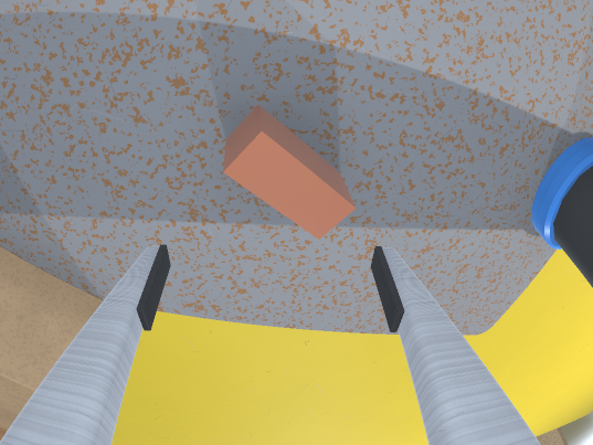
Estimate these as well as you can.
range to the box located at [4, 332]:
15.5 cm
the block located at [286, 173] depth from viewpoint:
14.8 cm
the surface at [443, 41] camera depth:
15.0 cm
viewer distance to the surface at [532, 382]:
48.6 cm
